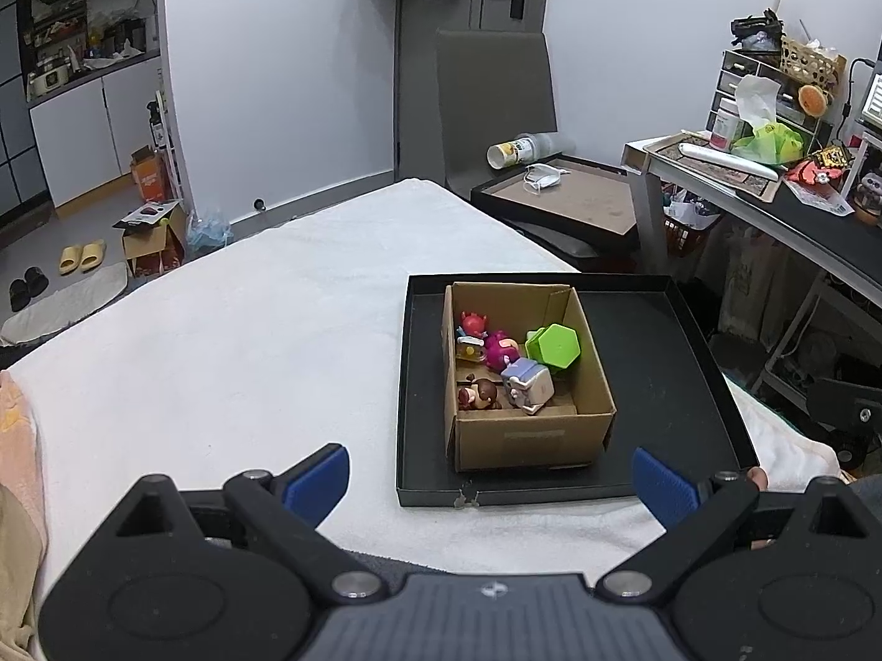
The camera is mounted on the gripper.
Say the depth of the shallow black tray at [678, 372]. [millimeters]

594

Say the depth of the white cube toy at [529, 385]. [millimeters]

489

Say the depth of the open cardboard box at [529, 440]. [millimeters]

422

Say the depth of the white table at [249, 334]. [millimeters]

594

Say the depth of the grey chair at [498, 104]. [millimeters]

1068

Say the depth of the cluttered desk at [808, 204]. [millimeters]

555

